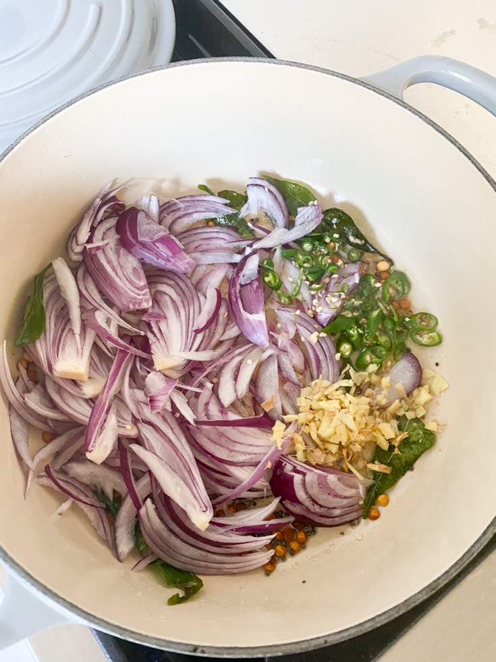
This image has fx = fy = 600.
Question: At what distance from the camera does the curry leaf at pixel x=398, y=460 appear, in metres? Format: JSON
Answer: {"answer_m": 0.283}

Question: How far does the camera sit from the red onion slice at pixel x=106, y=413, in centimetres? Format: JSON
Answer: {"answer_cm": 27.2}

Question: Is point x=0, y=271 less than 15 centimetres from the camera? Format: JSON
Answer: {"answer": false}

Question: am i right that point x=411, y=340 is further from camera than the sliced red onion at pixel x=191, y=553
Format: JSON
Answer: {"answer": true}

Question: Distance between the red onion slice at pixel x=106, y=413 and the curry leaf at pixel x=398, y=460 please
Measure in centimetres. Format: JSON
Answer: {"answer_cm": 13.8}

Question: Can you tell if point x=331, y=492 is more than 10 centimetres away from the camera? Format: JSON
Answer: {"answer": true}

